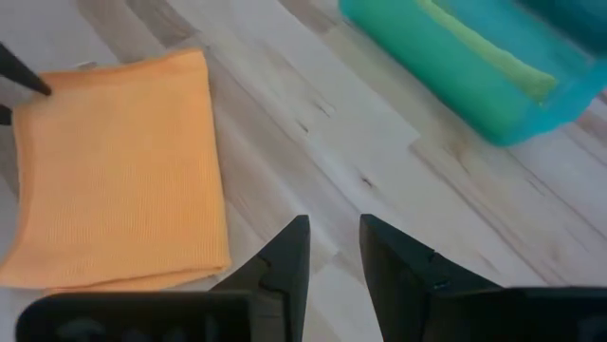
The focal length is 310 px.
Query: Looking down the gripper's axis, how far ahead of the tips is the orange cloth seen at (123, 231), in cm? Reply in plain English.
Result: Something like 11.8 cm.
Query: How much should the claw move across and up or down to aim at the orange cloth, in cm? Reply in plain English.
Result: Shift it 15.6 cm to the left and 7.5 cm down.
